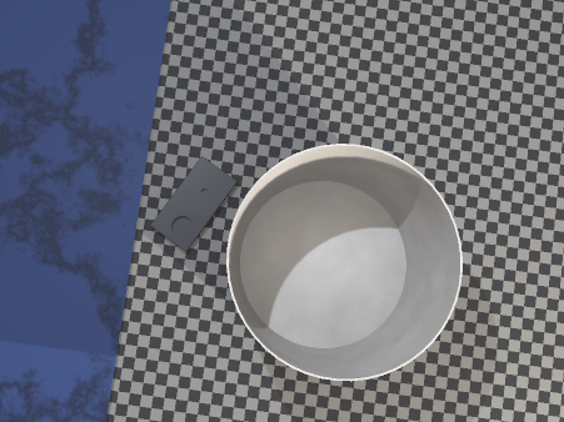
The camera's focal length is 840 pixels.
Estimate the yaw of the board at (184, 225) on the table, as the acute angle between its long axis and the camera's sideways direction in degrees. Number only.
54
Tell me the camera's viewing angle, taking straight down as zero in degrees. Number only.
6
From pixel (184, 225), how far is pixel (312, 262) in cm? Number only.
11
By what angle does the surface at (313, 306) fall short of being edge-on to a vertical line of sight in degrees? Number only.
90
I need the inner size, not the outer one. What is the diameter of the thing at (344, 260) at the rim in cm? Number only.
16
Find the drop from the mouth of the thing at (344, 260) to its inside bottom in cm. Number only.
12
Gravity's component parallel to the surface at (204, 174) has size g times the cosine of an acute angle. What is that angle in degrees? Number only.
90
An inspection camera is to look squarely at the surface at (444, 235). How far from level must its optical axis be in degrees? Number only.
1
